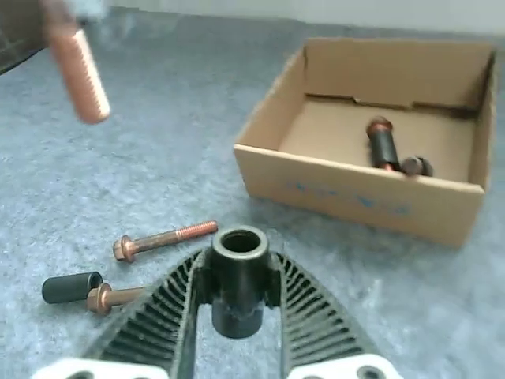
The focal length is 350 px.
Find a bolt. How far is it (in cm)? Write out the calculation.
Position in the image: (100, 300)
Edges: (107, 283), (119, 305)
Size in pixels = sqrt((119 - 107)**2 + (305 - 283)**2) = 25 px
Real size ~ 1.7 cm
Distance = focal length * real size / size in pixels = 350 * 1.7 / 25 = 23.8 cm
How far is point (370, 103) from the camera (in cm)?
32.2
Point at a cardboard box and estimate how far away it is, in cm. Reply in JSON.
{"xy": [301, 149], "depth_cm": 30.4}
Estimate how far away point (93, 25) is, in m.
0.625
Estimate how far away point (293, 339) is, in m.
0.085
